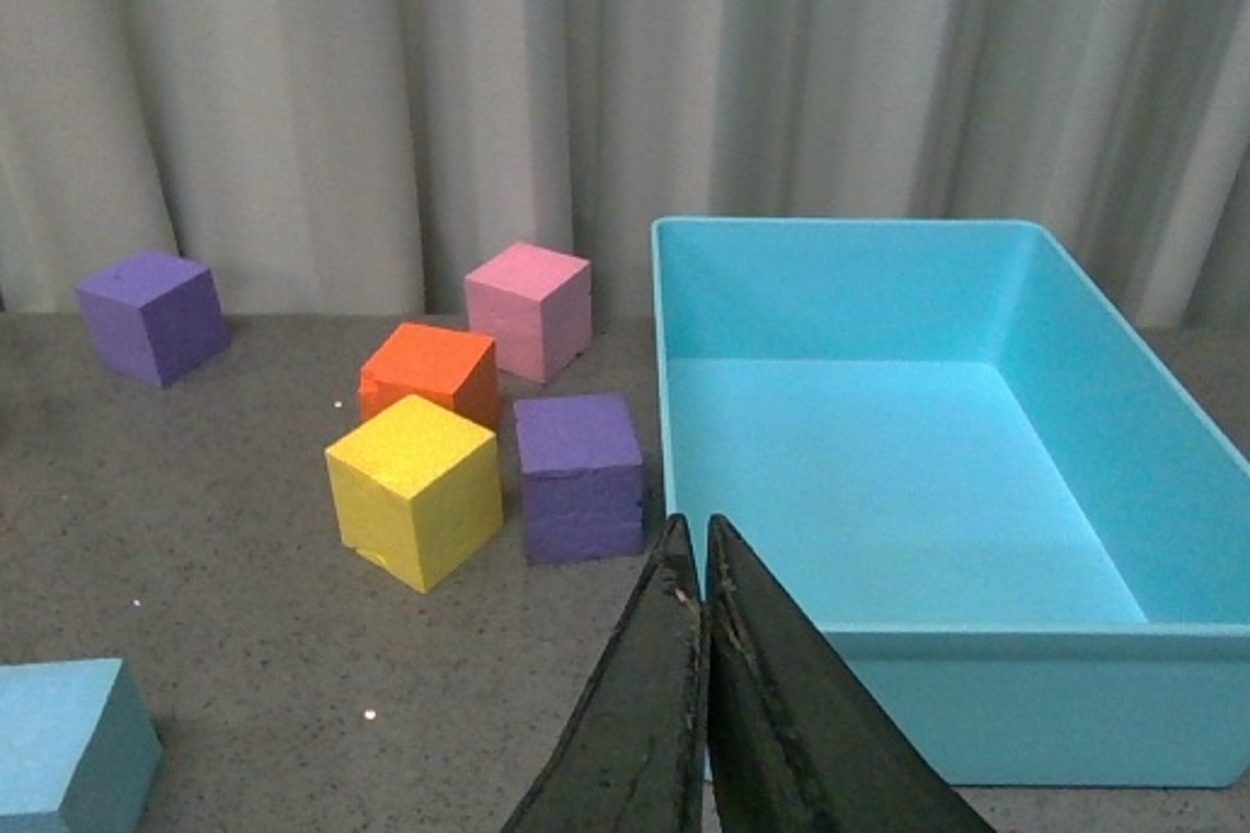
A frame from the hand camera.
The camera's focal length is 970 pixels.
Teleop here, how wide is the purple cube at pixel (151, 306) so I can set the jaws? Use cm. Format: JSON
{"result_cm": 8.5}
Depth to the purple cube at pixel (151, 306), please. Use cm. Format: JSON
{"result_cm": 60.2}
Tell me which of the pink cube at pixel (529, 299) and the yellow cube at pixel (415, 475) is more distant from the lens. Format: JSON
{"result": "pink cube"}
What is the distance between the camera and the turquoise bin? Use cm. Format: JSON
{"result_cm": 48.4}
